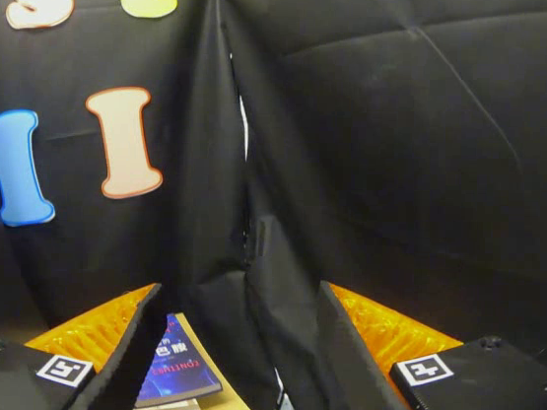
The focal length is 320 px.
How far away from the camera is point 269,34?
612 millimetres

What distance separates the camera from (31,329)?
0.456 metres

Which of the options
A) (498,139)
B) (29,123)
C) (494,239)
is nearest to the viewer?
(498,139)

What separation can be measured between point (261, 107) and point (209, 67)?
0.233m

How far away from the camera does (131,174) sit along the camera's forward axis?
76.0 cm

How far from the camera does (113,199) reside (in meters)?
0.747

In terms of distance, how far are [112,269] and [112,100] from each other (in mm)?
522

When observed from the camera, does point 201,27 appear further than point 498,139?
Yes

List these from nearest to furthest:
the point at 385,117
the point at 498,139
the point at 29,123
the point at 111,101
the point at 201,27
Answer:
1. the point at 498,139
2. the point at 385,117
3. the point at 29,123
4. the point at 111,101
5. the point at 201,27

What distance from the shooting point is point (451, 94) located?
345 mm

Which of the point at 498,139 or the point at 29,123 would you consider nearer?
the point at 498,139

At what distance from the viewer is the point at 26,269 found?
2.036 feet

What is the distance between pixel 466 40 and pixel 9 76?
2.944 ft

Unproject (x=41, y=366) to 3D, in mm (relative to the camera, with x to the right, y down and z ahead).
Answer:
(-64, 58, 63)

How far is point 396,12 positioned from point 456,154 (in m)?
0.248

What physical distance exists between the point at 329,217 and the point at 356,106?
0.275 meters

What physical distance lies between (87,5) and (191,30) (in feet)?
1.043

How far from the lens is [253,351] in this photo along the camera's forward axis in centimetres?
100.9

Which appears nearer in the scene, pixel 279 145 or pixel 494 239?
pixel 494 239

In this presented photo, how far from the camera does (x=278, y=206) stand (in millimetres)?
854

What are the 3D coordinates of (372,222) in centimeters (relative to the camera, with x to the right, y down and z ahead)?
(18.0, 4.0, 56.2)

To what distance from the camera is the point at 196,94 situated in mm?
818

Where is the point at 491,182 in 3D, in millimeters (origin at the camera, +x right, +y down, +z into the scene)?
(281, -19, 338)
